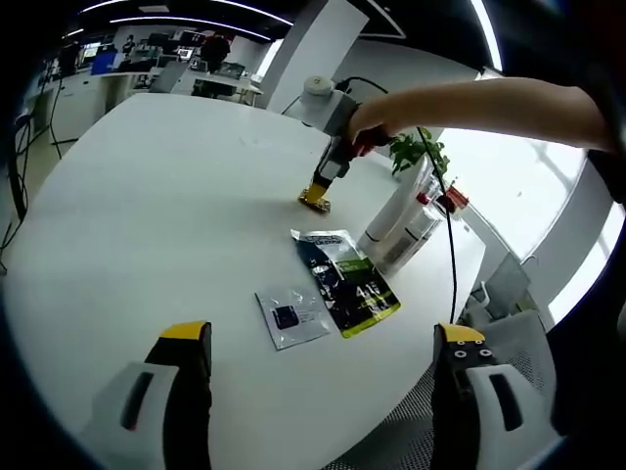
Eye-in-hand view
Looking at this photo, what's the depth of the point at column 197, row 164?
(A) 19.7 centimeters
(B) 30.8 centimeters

(B) 30.8 centimeters

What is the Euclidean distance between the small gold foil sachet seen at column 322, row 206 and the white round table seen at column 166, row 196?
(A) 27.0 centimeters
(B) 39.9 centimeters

(A) 27.0 centimeters

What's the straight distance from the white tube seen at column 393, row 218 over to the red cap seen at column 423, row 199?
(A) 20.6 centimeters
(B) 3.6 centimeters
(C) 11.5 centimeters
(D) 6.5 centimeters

(D) 6.5 centimeters

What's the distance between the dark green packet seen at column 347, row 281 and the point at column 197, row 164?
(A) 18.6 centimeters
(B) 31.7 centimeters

(B) 31.7 centimeters

